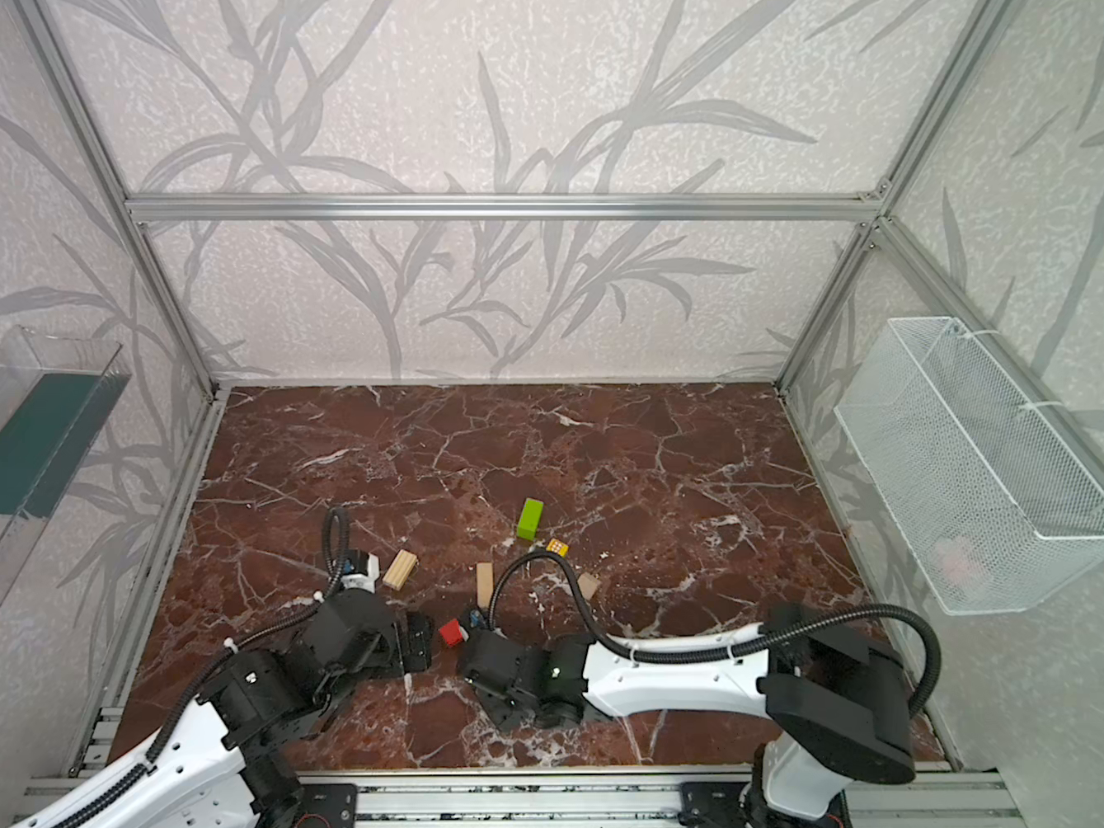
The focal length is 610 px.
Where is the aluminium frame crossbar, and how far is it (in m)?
(141, 207), 0.957 m
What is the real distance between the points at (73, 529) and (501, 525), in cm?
64.5
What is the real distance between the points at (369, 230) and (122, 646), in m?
0.77
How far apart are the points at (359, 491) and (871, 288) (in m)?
0.95
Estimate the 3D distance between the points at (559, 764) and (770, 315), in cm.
88.7
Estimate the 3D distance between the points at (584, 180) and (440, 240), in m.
0.25
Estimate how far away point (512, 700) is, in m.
0.71
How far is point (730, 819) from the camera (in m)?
0.75
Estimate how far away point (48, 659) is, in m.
0.82
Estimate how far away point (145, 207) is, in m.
0.96
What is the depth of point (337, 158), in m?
0.93
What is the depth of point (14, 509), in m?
0.60
